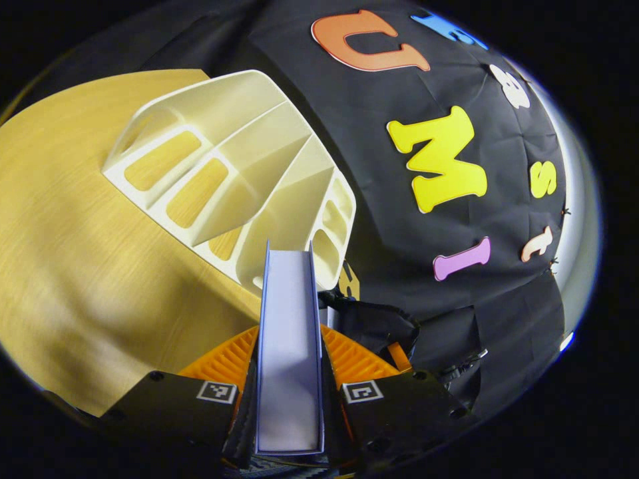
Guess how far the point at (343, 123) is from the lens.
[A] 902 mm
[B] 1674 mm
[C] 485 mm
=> C
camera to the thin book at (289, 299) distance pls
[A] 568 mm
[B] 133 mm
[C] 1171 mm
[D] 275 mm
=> B
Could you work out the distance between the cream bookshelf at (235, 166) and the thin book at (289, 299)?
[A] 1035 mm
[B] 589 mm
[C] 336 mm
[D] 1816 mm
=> C
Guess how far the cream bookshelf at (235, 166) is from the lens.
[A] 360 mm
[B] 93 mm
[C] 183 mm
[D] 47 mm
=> A
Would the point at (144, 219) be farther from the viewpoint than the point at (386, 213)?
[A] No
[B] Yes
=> A
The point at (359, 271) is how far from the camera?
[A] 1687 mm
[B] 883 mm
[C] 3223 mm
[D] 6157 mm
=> B
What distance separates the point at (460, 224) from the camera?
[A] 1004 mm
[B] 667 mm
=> B
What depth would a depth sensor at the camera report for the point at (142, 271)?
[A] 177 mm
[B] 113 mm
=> A
